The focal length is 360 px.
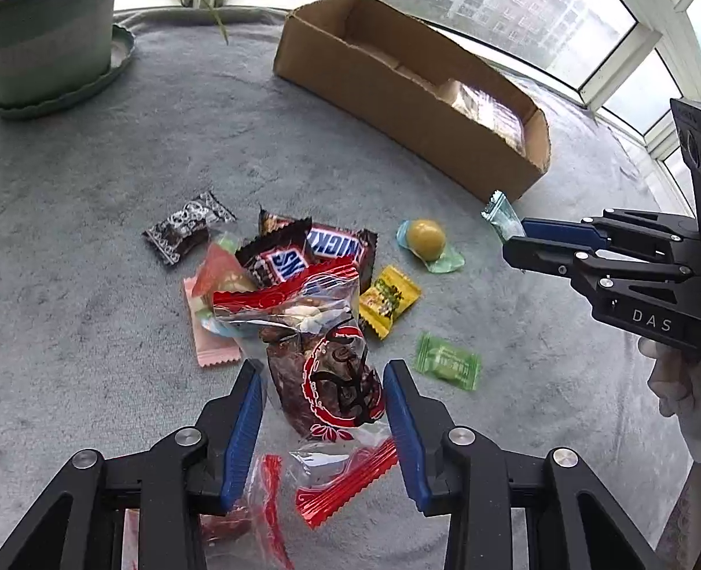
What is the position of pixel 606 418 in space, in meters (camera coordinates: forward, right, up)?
(0.250, 0.239, -0.123)

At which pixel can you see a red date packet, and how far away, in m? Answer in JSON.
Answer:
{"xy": [325, 385], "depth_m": 0.105}

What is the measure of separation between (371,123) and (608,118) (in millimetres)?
946

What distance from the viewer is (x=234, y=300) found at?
0.110 m

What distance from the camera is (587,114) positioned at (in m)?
0.671

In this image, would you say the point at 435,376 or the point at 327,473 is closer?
the point at 327,473

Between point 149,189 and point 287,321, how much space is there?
148 millimetres

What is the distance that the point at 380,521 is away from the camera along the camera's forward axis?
0.514 feet

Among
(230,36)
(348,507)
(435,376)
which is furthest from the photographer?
(230,36)

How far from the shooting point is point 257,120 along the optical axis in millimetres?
244

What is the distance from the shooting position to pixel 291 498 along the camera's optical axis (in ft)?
0.487

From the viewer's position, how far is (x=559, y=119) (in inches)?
20.87

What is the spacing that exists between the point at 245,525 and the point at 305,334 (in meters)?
0.102

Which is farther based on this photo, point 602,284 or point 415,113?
point 415,113

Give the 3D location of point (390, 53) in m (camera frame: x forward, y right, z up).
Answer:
(0.361, 0.053, 0.275)

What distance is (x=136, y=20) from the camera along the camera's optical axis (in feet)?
0.807

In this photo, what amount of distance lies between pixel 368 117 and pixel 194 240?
0.184 metres

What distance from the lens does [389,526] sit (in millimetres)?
157
